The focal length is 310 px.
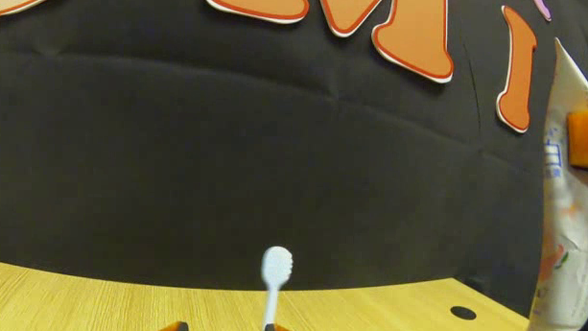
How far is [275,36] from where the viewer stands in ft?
1.160

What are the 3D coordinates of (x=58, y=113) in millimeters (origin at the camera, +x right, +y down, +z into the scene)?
(-267, -78, 273)

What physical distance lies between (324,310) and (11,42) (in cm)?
59.9

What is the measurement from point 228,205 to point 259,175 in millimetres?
59

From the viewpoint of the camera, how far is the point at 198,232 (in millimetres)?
365

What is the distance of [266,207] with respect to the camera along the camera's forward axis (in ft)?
1.292

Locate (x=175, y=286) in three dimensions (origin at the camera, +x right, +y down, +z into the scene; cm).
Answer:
(-15.9, 19.0, 36.5)

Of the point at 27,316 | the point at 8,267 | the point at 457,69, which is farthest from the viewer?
the point at 457,69

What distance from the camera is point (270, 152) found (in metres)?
0.381

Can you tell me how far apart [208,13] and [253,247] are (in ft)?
1.147

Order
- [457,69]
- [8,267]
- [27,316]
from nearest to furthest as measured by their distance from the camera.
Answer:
[27,316] → [8,267] → [457,69]

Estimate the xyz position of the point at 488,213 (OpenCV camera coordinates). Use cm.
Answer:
(47.0, 11.0, 60.6)

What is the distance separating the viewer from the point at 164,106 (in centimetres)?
32.2

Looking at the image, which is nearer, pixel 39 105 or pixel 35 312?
pixel 35 312

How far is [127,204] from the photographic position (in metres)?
0.324

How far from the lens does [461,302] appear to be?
0.473m

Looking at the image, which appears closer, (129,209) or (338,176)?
(129,209)

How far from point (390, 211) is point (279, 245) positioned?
0.195 metres

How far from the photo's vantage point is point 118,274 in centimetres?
33.2

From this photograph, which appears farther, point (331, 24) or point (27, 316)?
point (331, 24)

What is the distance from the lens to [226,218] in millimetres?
376

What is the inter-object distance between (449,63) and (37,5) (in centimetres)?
61.9

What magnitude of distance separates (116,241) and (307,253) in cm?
26.9
